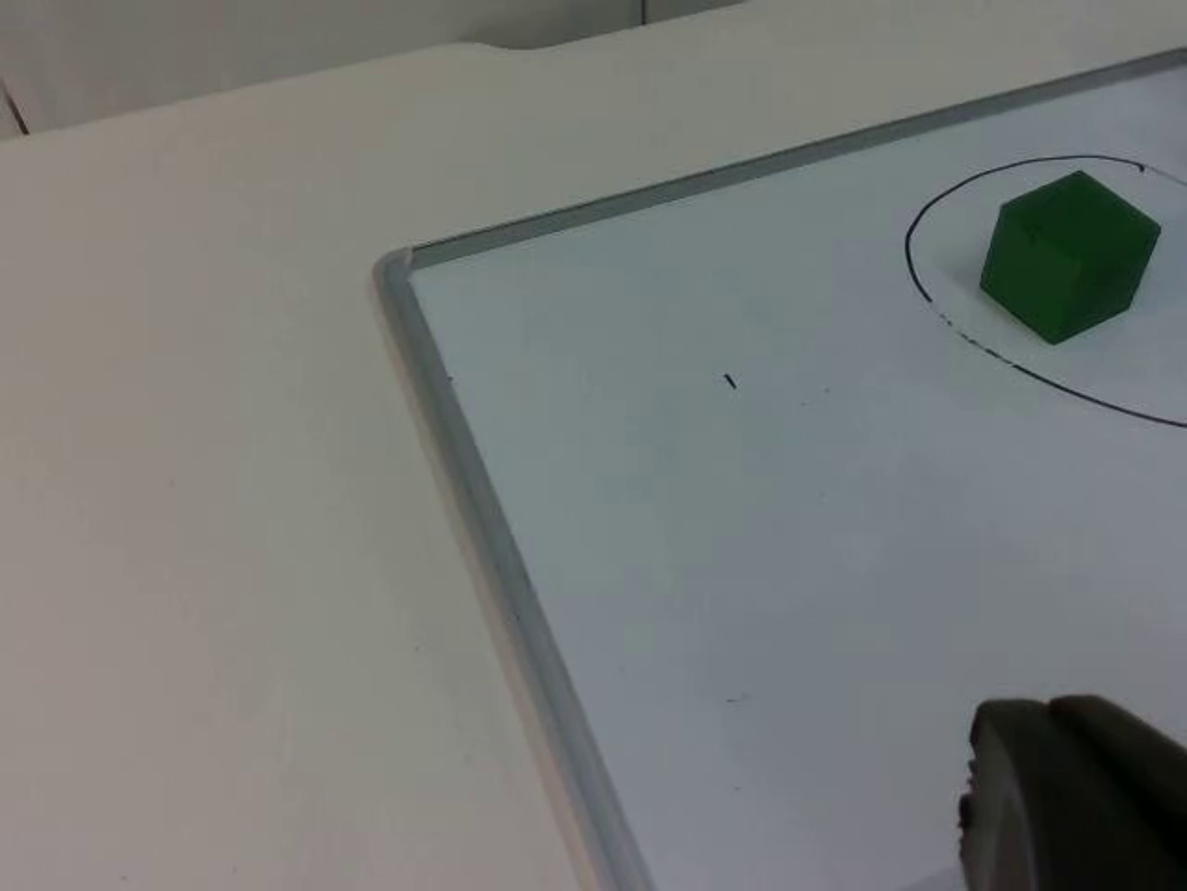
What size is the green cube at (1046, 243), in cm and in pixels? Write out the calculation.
True size: about 7.5 cm
Opposite edges: (1002, 212), (1129, 301)
Apparent size = sqrt((1129 - 1002)^2 + (301 - 212)^2) = 155 px
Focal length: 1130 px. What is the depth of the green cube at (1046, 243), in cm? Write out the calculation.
Distance = focal length * true size / apparent size = 1130 * 7.5 / 155 = 54.7 cm
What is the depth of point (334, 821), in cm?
39.5
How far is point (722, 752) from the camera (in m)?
0.406
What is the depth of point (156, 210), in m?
0.627
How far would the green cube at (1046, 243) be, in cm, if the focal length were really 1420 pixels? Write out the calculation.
Distance = focal length * true size / apparent size = 1420 * 7.5 / 155 = 68.7 cm
